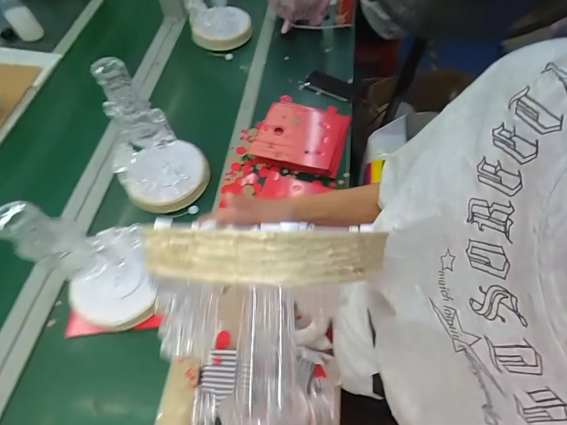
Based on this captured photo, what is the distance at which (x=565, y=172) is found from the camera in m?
0.177

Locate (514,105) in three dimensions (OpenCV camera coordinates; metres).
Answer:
(0.174, -0.080, 0.226)

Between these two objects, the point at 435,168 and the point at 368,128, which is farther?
the point at 368,128

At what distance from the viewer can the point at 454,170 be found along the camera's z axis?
27.0 cm

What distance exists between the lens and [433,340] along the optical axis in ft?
0.873

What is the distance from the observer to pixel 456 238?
0.248 m

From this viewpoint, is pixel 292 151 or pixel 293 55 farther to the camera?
pixel 293 55

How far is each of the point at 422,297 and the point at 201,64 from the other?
1.141 m

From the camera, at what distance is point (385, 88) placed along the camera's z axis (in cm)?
131.4

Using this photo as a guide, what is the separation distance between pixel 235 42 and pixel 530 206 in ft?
3.696

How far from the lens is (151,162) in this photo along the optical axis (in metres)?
0.772

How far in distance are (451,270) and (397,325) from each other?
9.9 centimetres

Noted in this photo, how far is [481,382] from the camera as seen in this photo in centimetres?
23.0

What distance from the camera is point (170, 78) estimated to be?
1170mm

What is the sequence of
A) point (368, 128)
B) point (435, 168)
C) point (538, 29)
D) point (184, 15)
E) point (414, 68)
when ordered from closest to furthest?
point (435, 168)
point (538, 29)
point (414, 68)
point (368, 128)
point (184, 15)

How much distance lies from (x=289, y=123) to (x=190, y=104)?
2.018 ft

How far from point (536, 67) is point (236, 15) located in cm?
111.4

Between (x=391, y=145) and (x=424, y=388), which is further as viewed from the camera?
(x=391, y=145)

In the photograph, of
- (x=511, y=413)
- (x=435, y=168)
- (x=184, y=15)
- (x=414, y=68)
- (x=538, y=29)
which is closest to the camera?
(x=511, y=413)

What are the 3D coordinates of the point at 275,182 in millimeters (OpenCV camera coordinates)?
(-21, -76, 765)

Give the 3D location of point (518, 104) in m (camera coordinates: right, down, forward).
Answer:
(0.173, -0.080, 0.222)

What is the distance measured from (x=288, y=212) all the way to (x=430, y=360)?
23.1cm

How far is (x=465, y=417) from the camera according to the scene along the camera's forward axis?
10.03 inches
